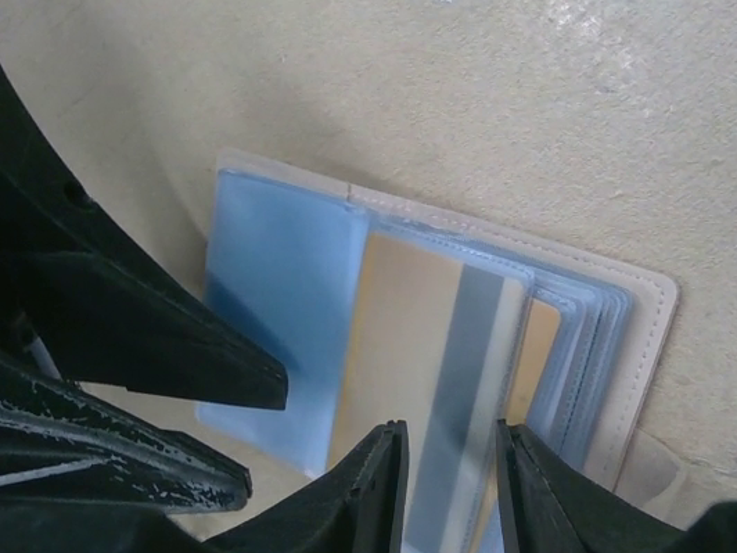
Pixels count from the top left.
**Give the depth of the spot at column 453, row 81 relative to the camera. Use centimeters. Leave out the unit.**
17

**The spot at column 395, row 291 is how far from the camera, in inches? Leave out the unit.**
7

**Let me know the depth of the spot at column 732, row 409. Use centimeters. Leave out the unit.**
14

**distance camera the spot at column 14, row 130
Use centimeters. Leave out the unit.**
17

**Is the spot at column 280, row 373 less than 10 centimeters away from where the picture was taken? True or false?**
false

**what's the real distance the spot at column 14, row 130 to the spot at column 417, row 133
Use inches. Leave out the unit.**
4

